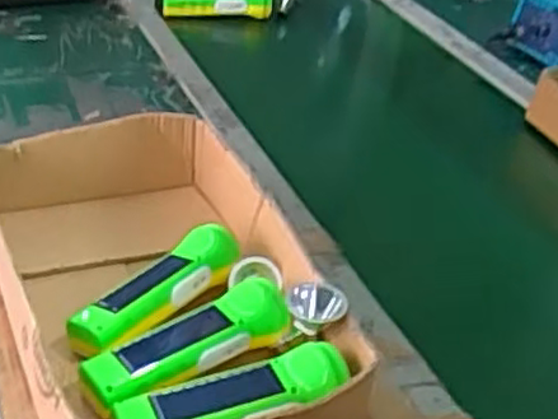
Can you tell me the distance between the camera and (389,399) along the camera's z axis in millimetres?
646

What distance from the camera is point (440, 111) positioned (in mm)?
1383

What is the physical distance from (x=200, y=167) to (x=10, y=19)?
0.493m

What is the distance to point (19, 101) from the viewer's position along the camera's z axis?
963 millimetres

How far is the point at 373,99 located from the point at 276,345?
0.955m

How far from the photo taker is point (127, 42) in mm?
1141

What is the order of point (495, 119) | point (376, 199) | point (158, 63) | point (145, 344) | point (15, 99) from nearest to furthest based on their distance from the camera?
point (145, 344)
point (15, 99)
point (158, 63)
point (495, 119)
point (376, 199)

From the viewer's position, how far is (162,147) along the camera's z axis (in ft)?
2.647

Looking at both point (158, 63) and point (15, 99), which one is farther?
point (158, 63)

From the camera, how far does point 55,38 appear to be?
1.126 m

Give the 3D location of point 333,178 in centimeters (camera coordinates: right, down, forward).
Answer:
(9.9, -5.6, 158.5)

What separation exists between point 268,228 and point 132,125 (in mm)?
170

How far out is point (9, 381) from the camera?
606 mm

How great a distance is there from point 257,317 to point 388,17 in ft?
3.025

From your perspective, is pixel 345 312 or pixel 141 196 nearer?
pixel 345 312

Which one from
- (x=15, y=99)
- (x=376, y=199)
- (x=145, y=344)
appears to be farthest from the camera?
(x=376, y=199)

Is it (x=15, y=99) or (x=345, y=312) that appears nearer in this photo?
(x=345, y=312)

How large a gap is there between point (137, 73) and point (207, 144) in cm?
29.9

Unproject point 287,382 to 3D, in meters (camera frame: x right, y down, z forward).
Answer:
(0.006, 0.120, 0.585)

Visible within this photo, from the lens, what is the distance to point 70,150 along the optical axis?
0.783 meters

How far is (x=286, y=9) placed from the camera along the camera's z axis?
130.7 centimetres

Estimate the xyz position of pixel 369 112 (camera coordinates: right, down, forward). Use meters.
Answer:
(0.158, -0.171, 1.536)

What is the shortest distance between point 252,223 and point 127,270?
0.120m
